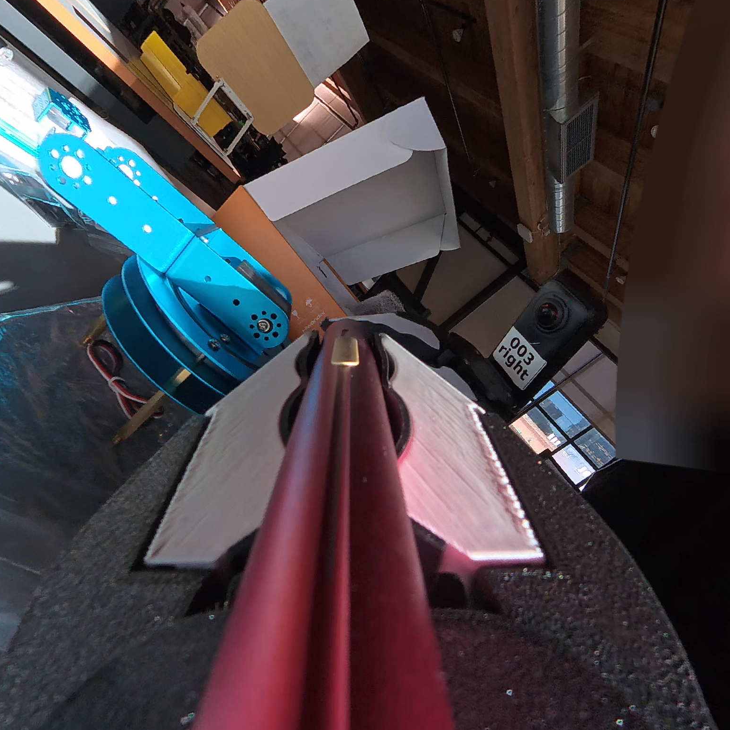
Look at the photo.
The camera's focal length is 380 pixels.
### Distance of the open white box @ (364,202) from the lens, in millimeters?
705 millimeters

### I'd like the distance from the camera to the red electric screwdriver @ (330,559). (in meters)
0.050 meters

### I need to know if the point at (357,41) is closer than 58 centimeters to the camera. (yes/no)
no

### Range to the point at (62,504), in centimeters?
14.9 centimeters

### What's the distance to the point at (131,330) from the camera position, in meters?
0.173 meters

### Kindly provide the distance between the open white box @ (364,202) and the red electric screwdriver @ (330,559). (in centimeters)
73.0 centimeters

